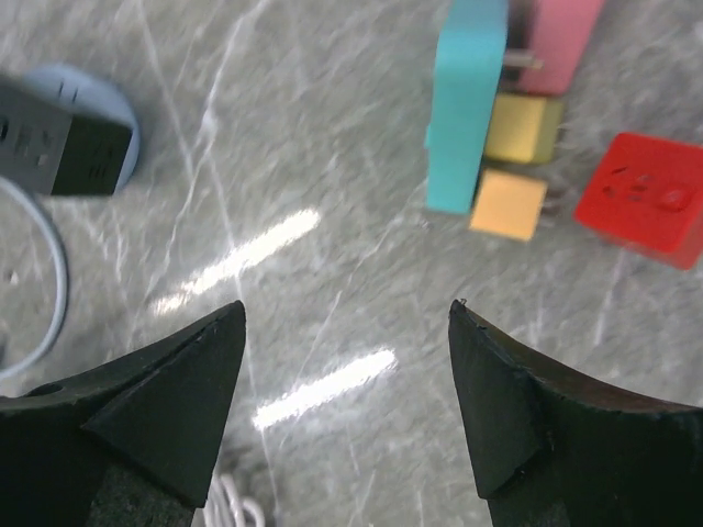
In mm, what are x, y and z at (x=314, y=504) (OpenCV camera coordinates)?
(-39, 212, 373)

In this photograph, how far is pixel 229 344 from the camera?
135 mm

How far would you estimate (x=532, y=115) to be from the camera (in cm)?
28.1

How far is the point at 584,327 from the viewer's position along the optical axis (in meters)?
0.321

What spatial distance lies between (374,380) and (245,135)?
0.219 metres

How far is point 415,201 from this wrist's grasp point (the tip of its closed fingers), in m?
0.193

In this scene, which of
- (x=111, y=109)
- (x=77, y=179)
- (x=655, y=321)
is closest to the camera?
(x=77, y=179)

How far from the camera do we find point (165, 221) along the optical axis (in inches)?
13.98

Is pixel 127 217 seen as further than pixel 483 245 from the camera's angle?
Yes

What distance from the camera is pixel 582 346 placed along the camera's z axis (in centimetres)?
32.3

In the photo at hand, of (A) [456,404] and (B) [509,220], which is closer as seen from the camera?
(B) [509,220]

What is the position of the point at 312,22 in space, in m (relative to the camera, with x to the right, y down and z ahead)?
(-0.035, -0.177, 0.317)

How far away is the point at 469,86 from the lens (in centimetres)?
19.8

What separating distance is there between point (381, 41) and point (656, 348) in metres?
0.303

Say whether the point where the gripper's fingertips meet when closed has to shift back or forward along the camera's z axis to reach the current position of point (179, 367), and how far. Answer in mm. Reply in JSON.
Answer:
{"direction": "back", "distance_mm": 50}

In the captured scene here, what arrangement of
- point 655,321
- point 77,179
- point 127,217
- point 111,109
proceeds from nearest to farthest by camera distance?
point 77,179 → point 655,321 → point 111,109 → point 127,217

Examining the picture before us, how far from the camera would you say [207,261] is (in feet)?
1.165

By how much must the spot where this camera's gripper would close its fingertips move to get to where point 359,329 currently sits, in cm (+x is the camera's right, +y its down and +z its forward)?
(0.5, 3.6, 19.6)

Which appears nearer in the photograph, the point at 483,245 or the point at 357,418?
the point at 483,245

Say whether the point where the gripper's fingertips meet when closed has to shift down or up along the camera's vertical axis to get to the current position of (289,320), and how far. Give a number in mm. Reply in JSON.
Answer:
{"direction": "down", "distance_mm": 29}

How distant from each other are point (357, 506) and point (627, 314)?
26.8cm

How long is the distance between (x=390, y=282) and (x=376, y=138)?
110mm

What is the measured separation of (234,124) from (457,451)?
12.44 inches

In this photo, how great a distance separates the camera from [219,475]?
38.3cm

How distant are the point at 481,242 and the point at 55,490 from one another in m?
0.297

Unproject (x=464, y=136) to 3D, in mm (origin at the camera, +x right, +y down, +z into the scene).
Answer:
(56, -67, 230)

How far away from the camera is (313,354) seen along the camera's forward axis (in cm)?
35.3
